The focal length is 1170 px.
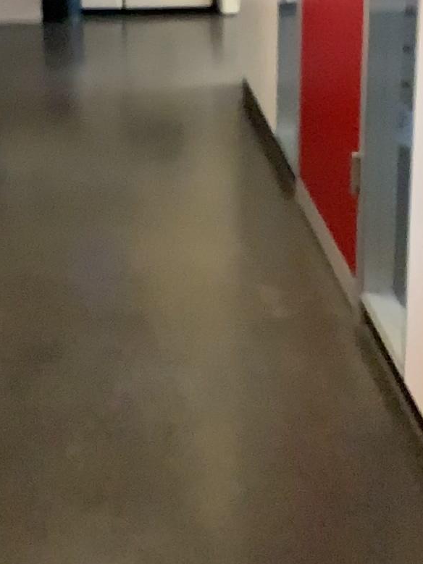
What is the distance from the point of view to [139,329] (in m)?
3.37

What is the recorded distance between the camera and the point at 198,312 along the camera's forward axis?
11.4ft

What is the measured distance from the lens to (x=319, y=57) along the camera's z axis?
3546 mm

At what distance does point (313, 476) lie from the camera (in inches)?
107

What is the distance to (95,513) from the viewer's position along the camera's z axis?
8.49ft

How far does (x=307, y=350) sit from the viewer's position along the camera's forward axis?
3.27 meters

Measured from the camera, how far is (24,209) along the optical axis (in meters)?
4.21

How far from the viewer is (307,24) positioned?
358 centimetres
